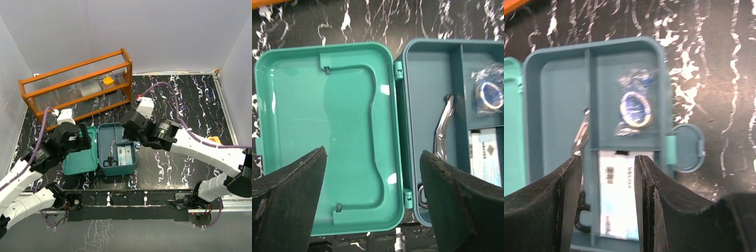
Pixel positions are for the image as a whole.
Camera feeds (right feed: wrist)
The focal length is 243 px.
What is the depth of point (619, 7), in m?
0.360
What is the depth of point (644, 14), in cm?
35.0
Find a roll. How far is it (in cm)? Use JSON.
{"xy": [635, 109], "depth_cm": 24.0}
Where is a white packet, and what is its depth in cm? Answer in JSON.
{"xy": [617, 198], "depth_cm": 26.2}
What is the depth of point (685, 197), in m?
0.081
